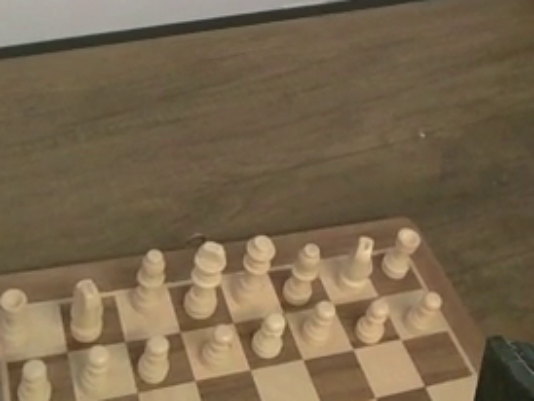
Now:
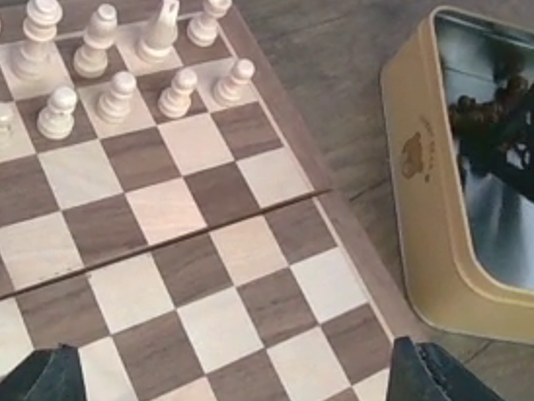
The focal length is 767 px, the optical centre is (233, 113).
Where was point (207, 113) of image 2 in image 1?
[399, 341]
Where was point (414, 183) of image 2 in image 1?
out of view
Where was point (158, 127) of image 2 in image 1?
[355, 351]
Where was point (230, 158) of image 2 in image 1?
[421, 384]
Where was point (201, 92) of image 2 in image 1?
[394, 320]
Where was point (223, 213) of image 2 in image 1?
out of view
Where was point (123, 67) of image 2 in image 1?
[325, 296]
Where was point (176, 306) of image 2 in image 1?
out of view
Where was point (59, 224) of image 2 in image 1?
out of view
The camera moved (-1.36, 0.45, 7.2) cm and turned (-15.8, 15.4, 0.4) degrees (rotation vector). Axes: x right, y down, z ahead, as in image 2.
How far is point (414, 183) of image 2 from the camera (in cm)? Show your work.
In image 1: out of view, so can't triangulate
Estimated depth ≈ 42.1 cm
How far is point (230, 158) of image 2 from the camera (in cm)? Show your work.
In image 1: (421, 384)
Lens distortion: small
With the camera's turn undone = (421, 384) rotated by (15.8, -15.4, -0.4) degrees = (207, 156)
Disparity in x = 207 − 230 = -23 px
Pixels from centre = 207 − 233 = -26 px
Depth = (focal length × move right − pixels from centre × move ahead) / disparity = (767 × (-1.36) − (-26) × 7.2) / (-23) = (-1043.12 − (-187.2)) / (-23) = -855.92 / (-23) = 37.2 cm
